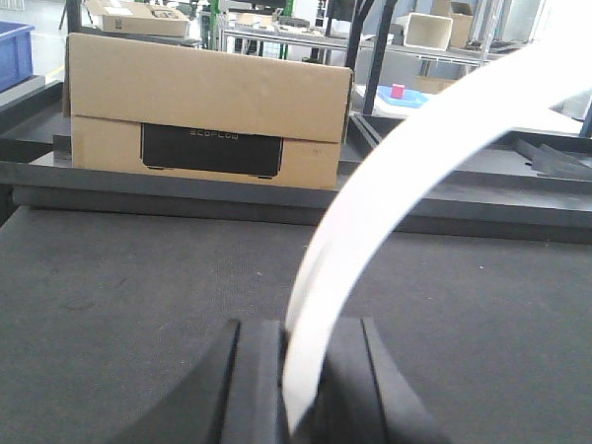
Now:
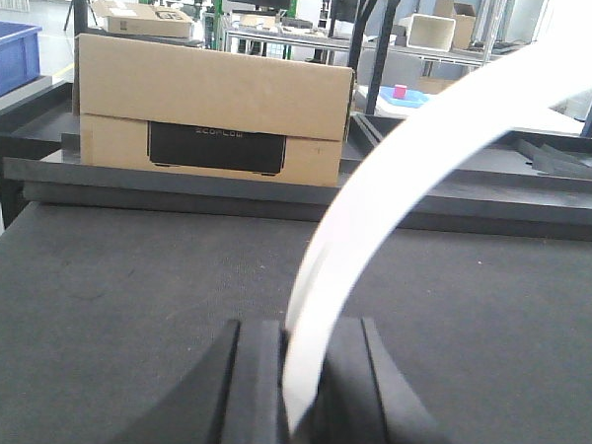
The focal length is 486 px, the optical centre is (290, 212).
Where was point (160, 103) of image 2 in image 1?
[153, 104]
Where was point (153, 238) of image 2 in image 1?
[146, 244]
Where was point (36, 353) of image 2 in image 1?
[22, 367]
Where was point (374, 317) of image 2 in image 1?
[374, 325]
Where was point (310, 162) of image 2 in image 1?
[307, 165]
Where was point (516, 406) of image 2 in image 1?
[521, 419]
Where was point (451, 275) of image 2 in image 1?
[452, 281]
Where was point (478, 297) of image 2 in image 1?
[480, 304]
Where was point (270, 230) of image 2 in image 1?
[267, 235]
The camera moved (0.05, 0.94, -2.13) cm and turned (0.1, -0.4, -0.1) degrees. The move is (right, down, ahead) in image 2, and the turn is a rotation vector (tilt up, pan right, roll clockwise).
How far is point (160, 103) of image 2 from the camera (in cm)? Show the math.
Same point in image 1: (153, 104)
Lens distortion: small
Without the rotation = (153, 104) rotated by (-0.1, 0.4, 0.1) degrees = (157, 105)
Disparity in x = 157 - 160 = -3 px, too small to triangulate
Estimated depth ≈ 81.7 cm
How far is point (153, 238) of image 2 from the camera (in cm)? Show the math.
Same point in image 1: (146, 244)
Lens distortion: small
Without the rotation = (146, 244) rotated by (-0.1, 0.4, 0.1) degrees = (150, 245)
Disparity in y = 245 - 238 = 7 px, too small to triangulate
Estimated depth ≈ 79.7 cm
